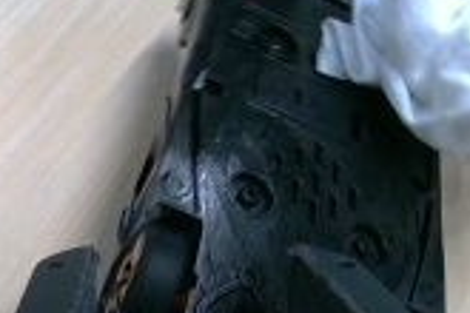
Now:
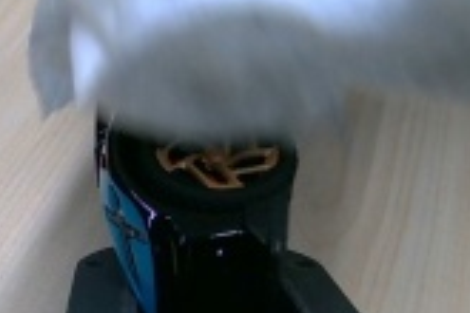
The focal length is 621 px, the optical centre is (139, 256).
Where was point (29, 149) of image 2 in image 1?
hidden
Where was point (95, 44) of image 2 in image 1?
moved
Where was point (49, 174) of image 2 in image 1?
hidden
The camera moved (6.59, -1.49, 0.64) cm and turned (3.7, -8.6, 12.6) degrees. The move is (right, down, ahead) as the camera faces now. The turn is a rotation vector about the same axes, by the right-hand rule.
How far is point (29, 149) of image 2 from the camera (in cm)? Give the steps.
Same point in image 1: hidden, so can't triangulate
Depth by eye ≈ 18.5 cm
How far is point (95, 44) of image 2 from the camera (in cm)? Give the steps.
Same point in image 1: it moved, so can't triangulate
Depth by eye ≈ 7.3 cm
